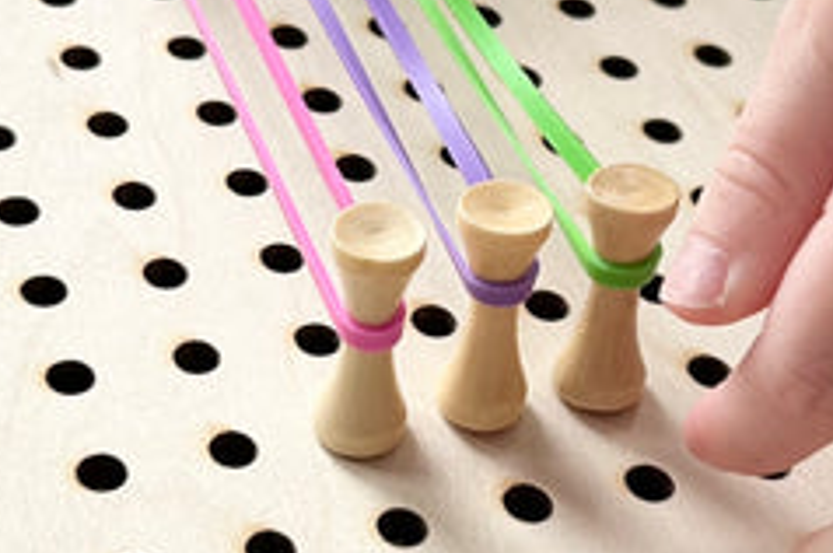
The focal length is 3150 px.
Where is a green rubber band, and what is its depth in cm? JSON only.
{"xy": [460, 15], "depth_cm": 45.6}
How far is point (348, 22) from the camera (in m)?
0.469
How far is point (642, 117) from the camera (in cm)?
45.7
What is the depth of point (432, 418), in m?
0.412
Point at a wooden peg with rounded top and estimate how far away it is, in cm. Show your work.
Pixel: (614, 306)
Endpoints: (593, 411), (638, 162)
Span in pixels = sqrt((638 - 593)**2 + (411 - 162)**2) = 253 px
Actual span ~ 3.3 cm
Distance = focal length * actual span / span in pixels = 3150 * 3.3 / 253 = 41.1 cm
